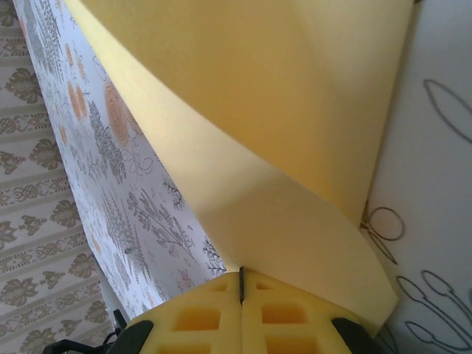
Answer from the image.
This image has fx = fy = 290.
**In this wrist-cam shot, should you move up or down to point straight at the paper sheet at [258, 99]?**
Up

**How far away from the viewer does the paper sheet at [258, 99] sit?**
About 7 centimetres

